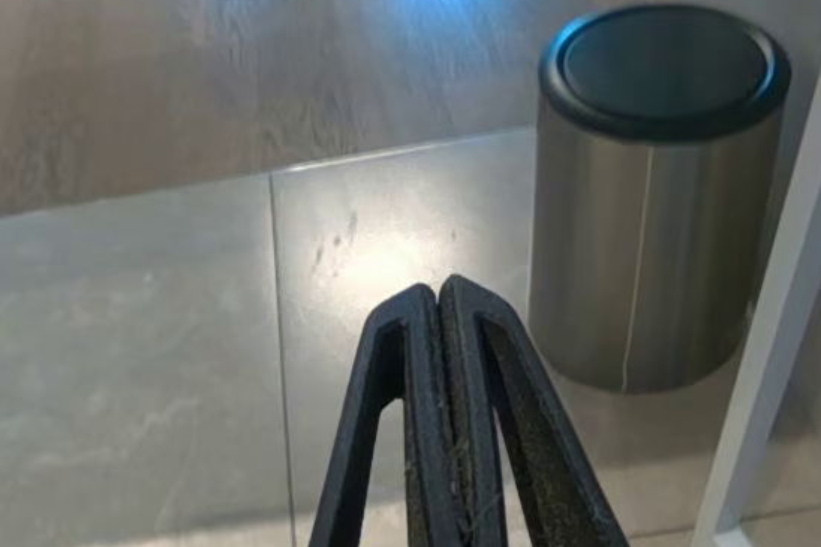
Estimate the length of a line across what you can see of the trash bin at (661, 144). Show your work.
Real span ≈ 35.3 cm
Endpoints: (649, 390), (668, 5)
Span in the image = sqrt((668 - 649)^2 + (390 - 5)^2) = 385 px
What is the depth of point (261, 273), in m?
1.11
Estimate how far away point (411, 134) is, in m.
1.24
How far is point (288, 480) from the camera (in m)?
0.92
